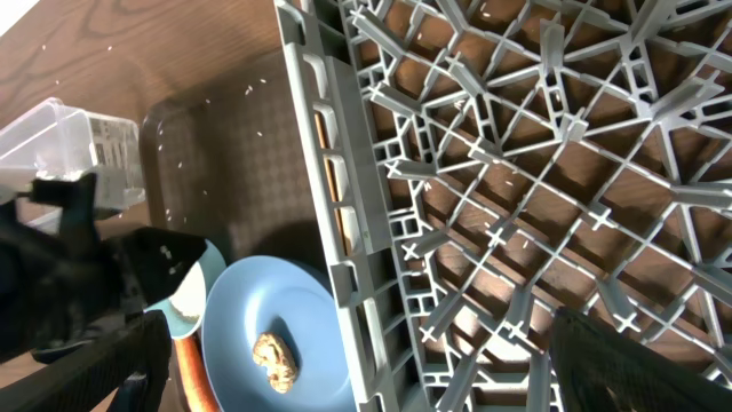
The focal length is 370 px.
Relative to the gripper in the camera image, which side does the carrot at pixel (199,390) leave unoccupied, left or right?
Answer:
right
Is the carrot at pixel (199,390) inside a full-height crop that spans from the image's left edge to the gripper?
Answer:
yes
